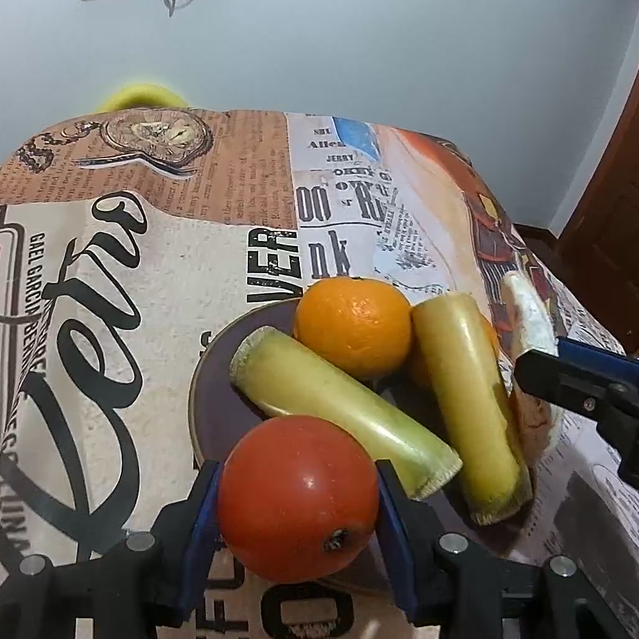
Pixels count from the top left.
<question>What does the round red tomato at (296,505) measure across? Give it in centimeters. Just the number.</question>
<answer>4</answer>
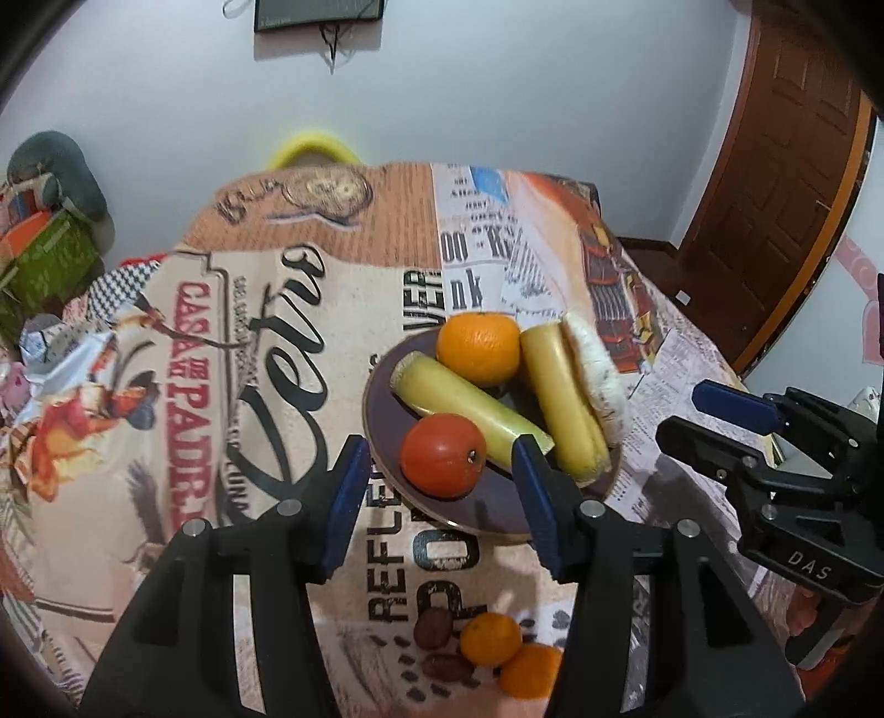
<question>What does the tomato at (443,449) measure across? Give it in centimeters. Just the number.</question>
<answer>5</answer>
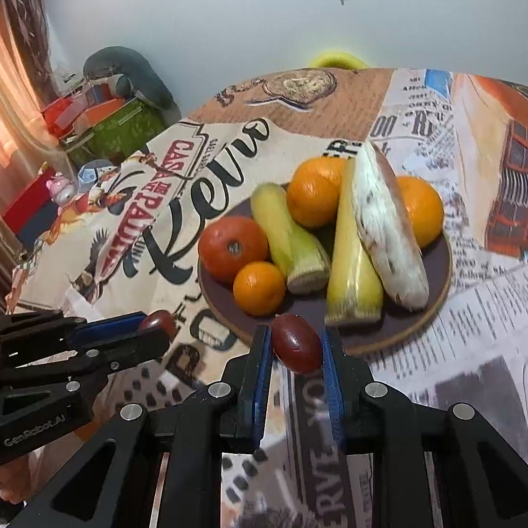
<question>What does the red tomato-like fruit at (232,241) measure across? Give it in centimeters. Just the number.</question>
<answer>5</answer>
